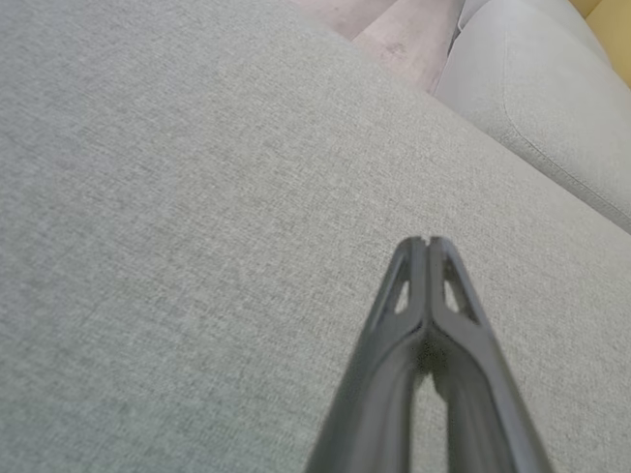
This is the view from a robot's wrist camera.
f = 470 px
The spot at (347, 90) is at a depth of 303 millimeters.
The difference in camera distance, the spot at (594, 251) minus the spot at (36, 141), is 136 millimeters.
The z-distance from the camera to the spot at (33, 82) is 195 millimeters.
Seen from the camera, the spot at (556, 422) lies at a depth of 188 millimeters.
The camera is separated from the spot at (225, 181) by 200 millimeters.
A straight line from the spot at (225, 181) to the spot at (347, 90) would be 137 millimeters long.
As the crow flies, the spot at (33, 82) to the spot at (594, 251) is 335 millimeters.
The distance from the camera to the spot at (31, 37) is 211 millimeters.
